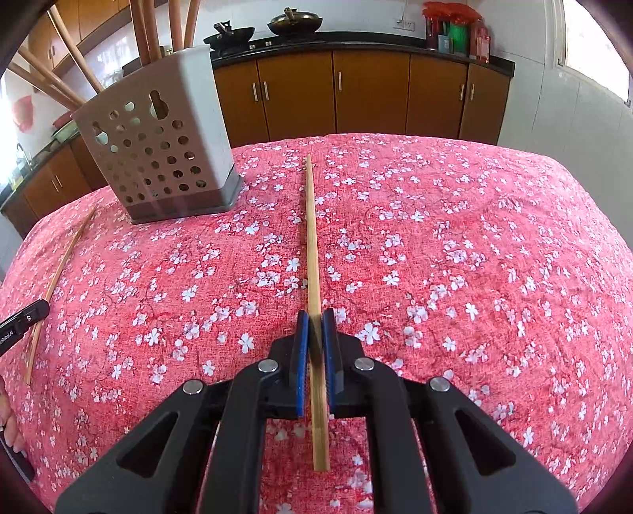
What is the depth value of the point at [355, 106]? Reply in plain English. Relative to the camera, the point at [355, 106] sits at a depth of 1.147 m.
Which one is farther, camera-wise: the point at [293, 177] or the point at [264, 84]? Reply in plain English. Of the point at [293, 177] and the point at [264, 84], the camera is farther from the point at [264, 84].
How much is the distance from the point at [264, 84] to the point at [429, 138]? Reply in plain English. The distance of the point at [264, 84] from the point at [429, 138] is about 1.112 m.
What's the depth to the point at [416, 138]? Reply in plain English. The camera's distance to the point at [416, 138] comes out to 0.293 m.
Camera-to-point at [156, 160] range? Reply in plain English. The distance between the lens and the point at [156, 160] is 0.161 m.
